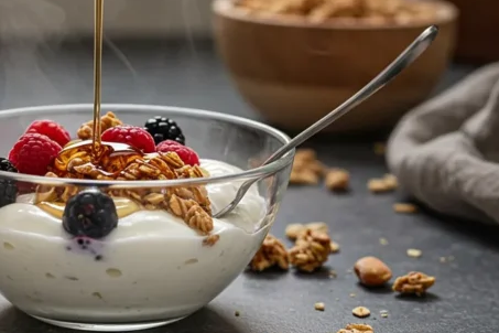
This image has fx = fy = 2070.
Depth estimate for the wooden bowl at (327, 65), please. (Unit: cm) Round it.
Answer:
Approx. 106 centimetres.
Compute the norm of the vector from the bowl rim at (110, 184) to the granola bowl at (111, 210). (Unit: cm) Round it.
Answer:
Approx. 1 centimetre.
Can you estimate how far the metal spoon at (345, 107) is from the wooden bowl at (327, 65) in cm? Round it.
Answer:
Approx. 23 centimetres.
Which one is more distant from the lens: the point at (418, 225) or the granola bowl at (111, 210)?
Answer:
The point at (418, 225).
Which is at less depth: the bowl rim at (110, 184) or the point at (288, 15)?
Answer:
The bowl rim at (110, 184).
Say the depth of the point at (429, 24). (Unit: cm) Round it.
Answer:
Approx. 107 centimetres.
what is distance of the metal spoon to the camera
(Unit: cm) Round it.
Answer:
Approx. 83 centimetres.
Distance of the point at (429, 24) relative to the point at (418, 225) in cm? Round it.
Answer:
Approx. 17 centimetres.
